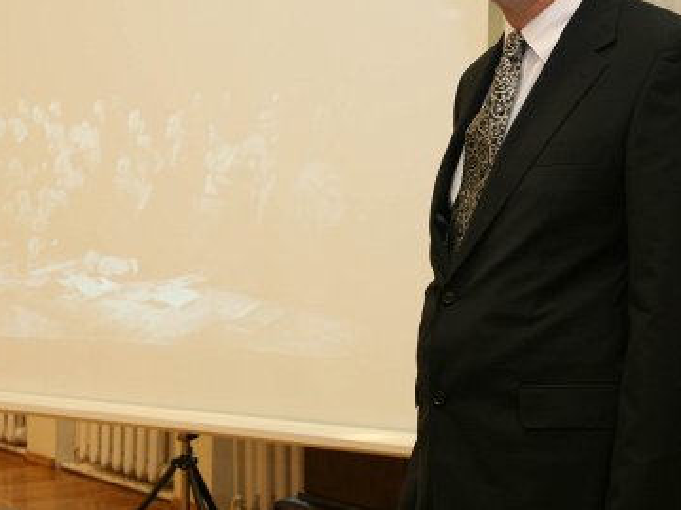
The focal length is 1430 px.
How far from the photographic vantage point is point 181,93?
11.6ft

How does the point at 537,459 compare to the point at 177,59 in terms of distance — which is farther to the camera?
the point at 177,59

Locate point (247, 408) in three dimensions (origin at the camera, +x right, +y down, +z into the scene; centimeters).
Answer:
(-23, 37, 347)

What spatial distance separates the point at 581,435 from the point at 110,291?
1950 millimetres

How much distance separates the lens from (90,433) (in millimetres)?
6825

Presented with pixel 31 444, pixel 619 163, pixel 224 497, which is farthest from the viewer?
pixel 31 444

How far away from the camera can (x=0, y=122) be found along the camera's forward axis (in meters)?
3.71

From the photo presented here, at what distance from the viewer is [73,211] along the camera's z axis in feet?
12.0

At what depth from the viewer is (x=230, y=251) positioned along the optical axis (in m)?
3.50

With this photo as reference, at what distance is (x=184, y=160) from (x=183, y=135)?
6cm

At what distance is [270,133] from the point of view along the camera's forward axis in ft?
11.3

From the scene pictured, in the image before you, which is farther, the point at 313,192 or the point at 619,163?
the point at 313,192

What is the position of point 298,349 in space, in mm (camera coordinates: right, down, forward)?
(-100, 227, 3432)

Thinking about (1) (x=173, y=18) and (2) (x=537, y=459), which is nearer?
(2) (x=537, y=459)

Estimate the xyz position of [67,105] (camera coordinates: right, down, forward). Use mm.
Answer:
(-696, -382, 3644)

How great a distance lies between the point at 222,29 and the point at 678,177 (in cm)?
187

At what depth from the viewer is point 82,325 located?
365cm

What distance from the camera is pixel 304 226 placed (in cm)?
342

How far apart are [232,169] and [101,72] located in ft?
1.44

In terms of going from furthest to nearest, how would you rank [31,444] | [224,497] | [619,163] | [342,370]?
[31,444]
[224,497]
[342,370]
[619,163]

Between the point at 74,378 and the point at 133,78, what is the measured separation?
2.55 feet

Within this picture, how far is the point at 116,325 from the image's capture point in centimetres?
362

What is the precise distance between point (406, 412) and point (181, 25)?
1.10 metres
